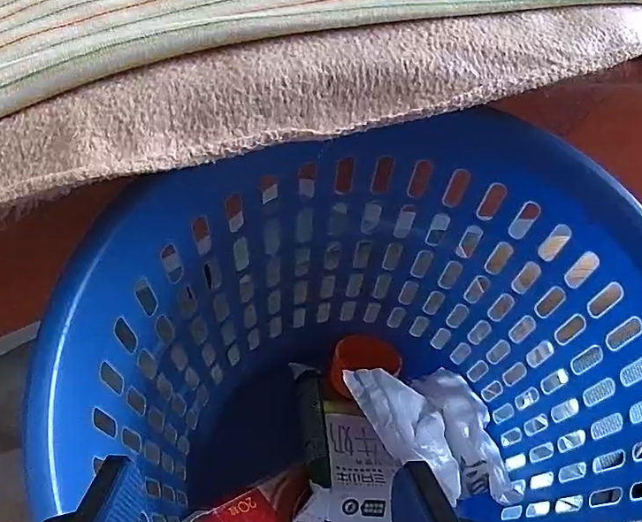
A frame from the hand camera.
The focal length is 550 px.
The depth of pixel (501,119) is 8 inches.
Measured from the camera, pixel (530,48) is 6 inches away.
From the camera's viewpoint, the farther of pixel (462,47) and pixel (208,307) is pixel (208,307).
